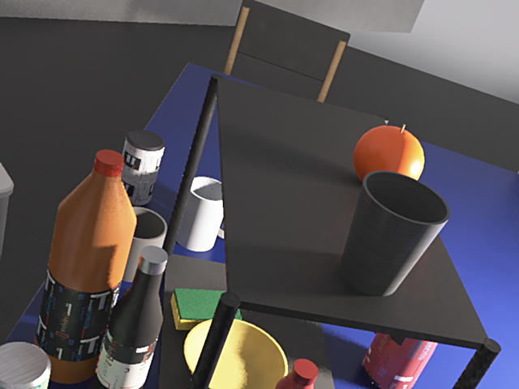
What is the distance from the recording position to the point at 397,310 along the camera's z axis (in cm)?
65.2

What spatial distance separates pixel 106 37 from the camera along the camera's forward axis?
4.079m

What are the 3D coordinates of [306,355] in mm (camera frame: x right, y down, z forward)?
(69, 237, 1038)

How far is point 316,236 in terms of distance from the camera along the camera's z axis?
71.6 centimetres

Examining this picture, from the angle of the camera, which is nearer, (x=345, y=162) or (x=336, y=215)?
(x=336, y=215)

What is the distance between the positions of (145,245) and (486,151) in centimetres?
369.5

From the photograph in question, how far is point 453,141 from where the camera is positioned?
14.211ft

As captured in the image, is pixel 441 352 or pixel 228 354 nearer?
pixel 228 354

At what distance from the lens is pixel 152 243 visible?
1042mm

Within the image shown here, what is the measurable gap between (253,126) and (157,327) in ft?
0.893

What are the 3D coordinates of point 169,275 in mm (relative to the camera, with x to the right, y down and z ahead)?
(-141, 126, 1096)

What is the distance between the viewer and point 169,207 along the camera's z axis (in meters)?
1.264

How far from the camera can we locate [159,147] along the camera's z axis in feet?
3.890

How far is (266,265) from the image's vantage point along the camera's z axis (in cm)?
65.1

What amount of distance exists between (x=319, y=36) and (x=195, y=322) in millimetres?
1818

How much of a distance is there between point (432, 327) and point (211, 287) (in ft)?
1.680

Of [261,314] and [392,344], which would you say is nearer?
[392,344]
